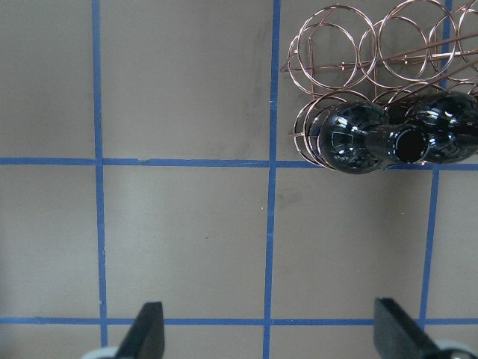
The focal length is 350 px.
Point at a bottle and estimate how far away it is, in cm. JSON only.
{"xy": [357, 140], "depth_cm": 30.5}
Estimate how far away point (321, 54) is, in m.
0.475
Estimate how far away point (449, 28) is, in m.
0.477
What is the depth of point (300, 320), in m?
0.522
